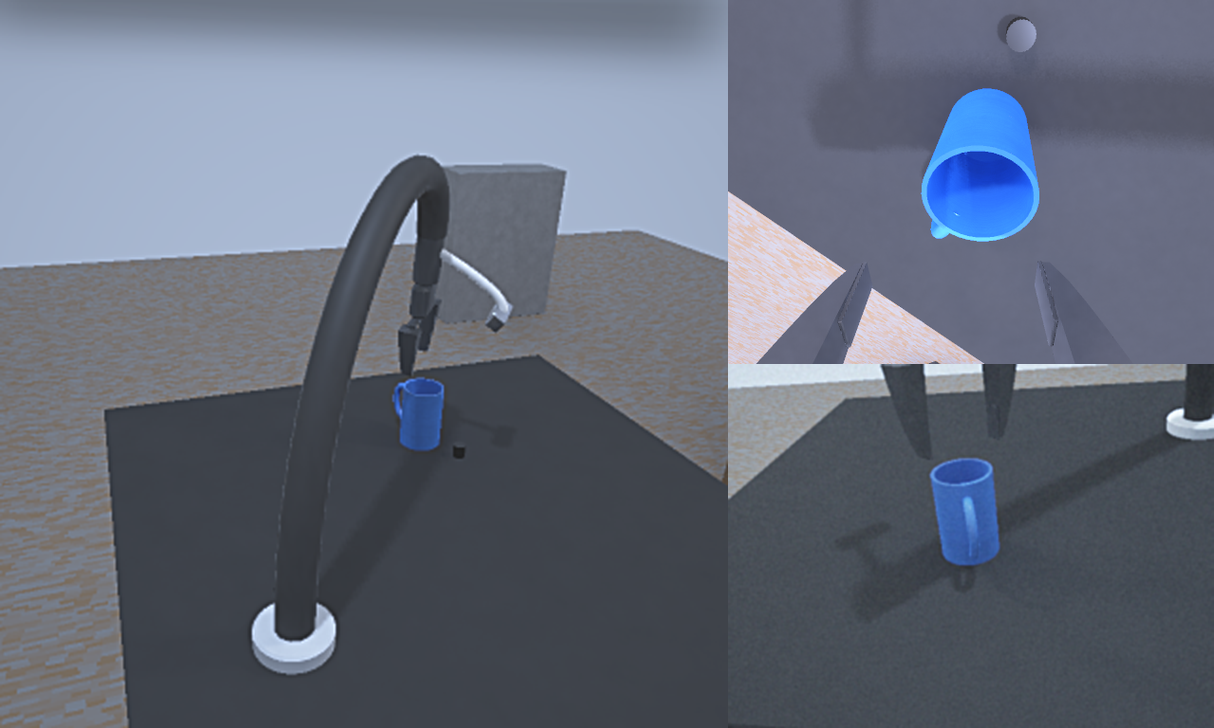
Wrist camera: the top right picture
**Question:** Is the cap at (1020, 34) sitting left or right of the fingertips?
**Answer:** Right.

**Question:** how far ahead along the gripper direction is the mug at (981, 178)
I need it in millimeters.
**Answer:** 102 mm.

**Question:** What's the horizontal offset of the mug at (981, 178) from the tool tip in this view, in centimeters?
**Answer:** 2 cm right.

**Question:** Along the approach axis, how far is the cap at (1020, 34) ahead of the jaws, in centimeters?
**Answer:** 10 cm.

